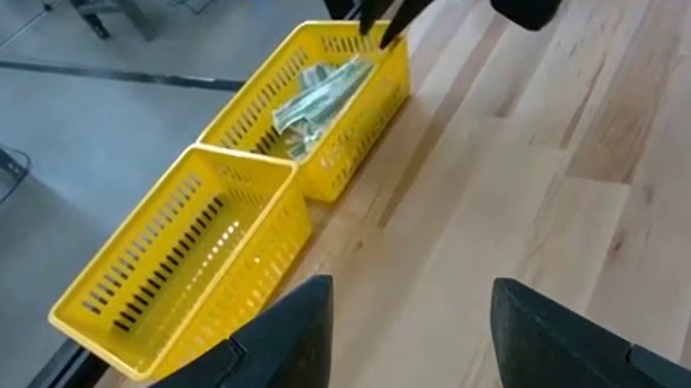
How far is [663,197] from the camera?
0.274 m

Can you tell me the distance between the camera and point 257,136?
1.368 ft

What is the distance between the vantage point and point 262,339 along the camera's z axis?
0.248 feet

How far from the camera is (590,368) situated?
0.215ft

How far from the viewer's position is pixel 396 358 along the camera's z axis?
273mm

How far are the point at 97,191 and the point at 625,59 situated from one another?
7.681 ft

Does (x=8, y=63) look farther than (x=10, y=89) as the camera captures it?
Yes

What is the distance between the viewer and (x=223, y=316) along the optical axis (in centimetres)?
29.7

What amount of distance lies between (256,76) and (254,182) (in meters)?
0.097

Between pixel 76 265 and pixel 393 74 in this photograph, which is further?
pixel 76 265

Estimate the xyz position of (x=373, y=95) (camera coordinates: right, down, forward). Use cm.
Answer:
(2.0, -7.1, 37.7)

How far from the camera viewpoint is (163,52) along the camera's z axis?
10.097ft

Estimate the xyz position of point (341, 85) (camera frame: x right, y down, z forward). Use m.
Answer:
(-0.003, -0.083, 0.403)

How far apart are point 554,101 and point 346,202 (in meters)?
0.164

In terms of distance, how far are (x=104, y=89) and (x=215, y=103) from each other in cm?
103.5

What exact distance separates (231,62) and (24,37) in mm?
2520

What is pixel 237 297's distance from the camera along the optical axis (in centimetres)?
30.4

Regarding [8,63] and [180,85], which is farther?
[8,63]

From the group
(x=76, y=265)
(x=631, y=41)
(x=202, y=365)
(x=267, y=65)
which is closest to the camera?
(x=202, y=365)

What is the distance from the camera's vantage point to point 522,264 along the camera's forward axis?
0.924 feet

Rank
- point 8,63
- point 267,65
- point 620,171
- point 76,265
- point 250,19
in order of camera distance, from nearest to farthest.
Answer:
1. point 620,171
2. point 267,65
3. point 76,265
4. point 250,19
5. point 8,63

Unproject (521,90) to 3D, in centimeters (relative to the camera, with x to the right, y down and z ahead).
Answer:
(13.1, -7.7, 37.9)

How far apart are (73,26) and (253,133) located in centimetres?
421.0
